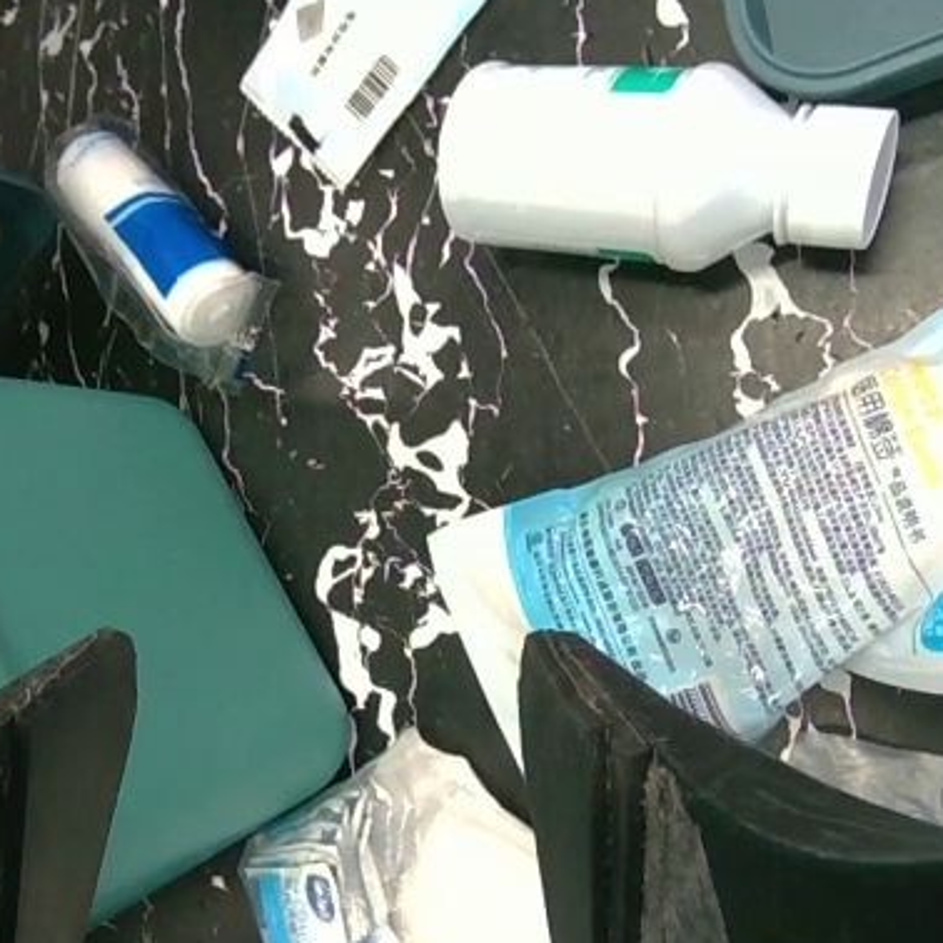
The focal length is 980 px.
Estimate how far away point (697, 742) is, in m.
0.10
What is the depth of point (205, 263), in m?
0.30
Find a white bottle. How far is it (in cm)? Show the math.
Pixel: (652, 155)
Opposite edges: (437, 167), (894, 167)
Apparent size = 894 - 437 = 457 px
True size ≈ 10.2 cm
Depth = focal length × true size / apparent size = 980 × 10.2 / 457 = 21.9 cm
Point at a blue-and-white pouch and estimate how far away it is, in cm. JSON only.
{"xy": [826, 530], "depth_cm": 21.3}
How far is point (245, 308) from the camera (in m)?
0.30
